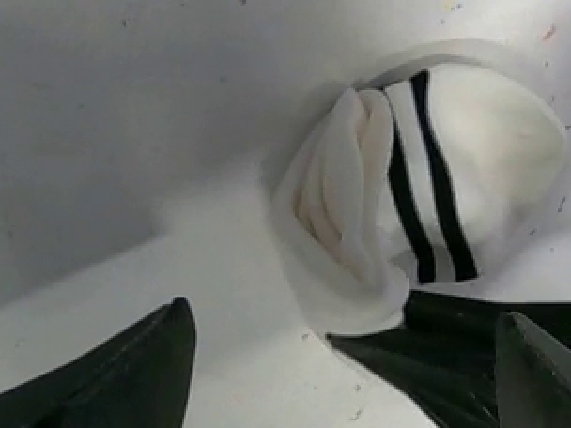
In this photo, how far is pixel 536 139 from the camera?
22.4cm

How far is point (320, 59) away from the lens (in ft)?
0.57

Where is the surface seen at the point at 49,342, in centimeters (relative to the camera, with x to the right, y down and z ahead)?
(-5.3, 2.9, 17.4)

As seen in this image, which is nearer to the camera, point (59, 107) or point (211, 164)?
point (59, 107)

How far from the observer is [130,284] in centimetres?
17.7

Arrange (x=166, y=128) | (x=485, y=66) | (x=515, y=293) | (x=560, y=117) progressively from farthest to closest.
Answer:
1. (x=515, y=293)
2. (x=560, y=117)
3. (x=485, y=66)
4. (x=166, y=128)

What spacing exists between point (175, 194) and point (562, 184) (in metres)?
0.16

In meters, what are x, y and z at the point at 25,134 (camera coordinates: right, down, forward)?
(-0.049, -0.015, 0.146)

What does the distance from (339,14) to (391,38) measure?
0.061 ft

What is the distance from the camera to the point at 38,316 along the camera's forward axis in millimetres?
168

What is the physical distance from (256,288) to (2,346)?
6.4 cm

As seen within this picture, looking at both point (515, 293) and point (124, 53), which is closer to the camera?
point (124, 53)

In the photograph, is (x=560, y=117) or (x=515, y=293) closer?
(x=560, y=117)

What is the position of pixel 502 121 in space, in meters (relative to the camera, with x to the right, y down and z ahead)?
(0.065, -0.028, 0.214)

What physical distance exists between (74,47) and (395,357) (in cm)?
10.8

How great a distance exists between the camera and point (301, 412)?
0.24 metres

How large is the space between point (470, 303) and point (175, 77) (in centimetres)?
9.4

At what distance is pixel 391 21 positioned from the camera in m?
0.18

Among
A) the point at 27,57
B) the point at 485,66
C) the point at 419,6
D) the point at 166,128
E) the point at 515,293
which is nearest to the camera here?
the point at 27,57

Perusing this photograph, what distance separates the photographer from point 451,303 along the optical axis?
19.0 cm

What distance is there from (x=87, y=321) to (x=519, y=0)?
142 millimetres

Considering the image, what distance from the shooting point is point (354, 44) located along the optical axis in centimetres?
17.7

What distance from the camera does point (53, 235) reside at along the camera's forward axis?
0.16 m
